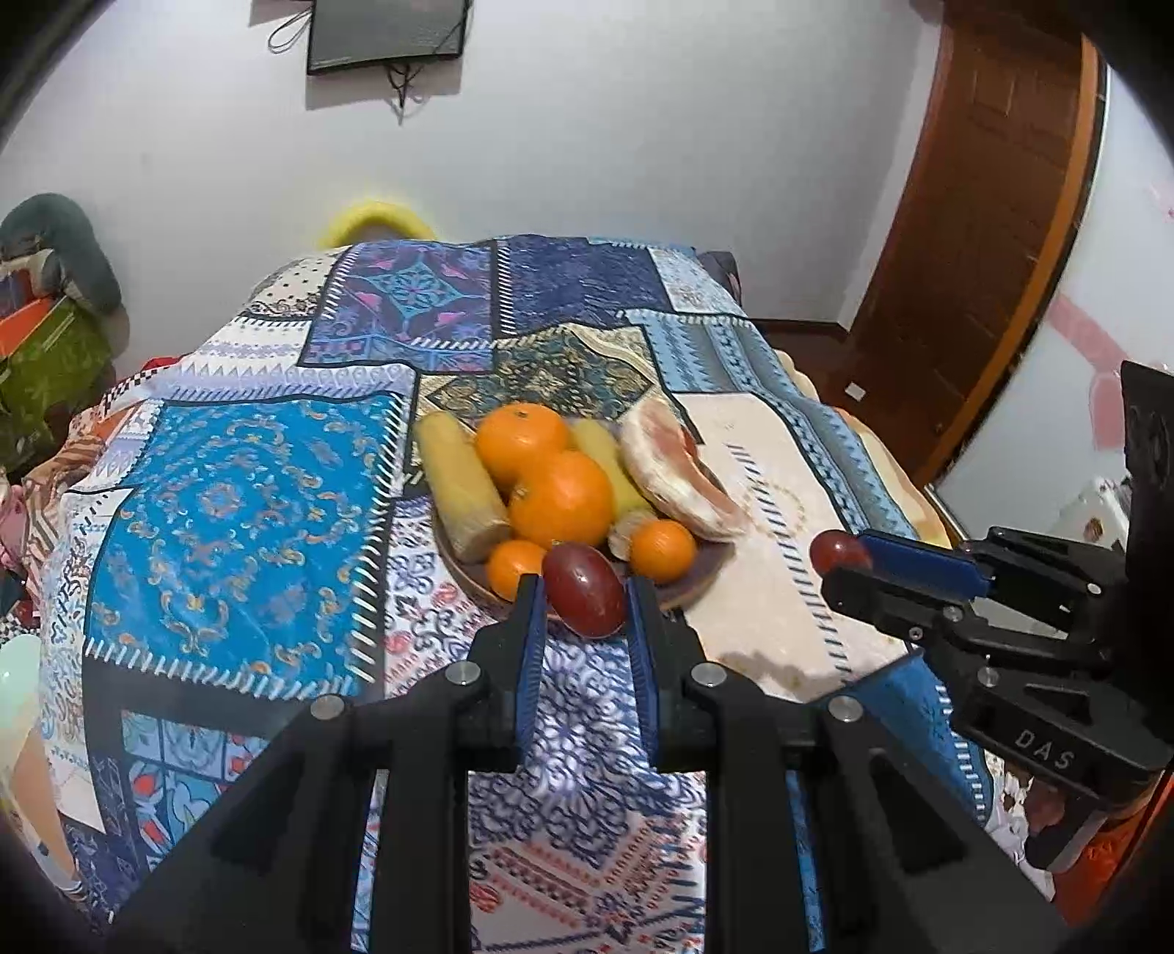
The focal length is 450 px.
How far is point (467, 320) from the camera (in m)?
0.45
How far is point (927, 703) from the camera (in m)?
0.21
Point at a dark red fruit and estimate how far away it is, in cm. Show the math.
Position in the image: (585, 591)
Opposite edges: (574, 543), (594, 637)
Apparent size = sqrt((594 - 574)^2 + (637 - 543)^2) = 96 px
Real size ≈ 2.6 cm
Depth = focal length * real size / apparent size = 450 * 2.6 / 96 = 12.2 cm
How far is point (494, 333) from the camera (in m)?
0.45
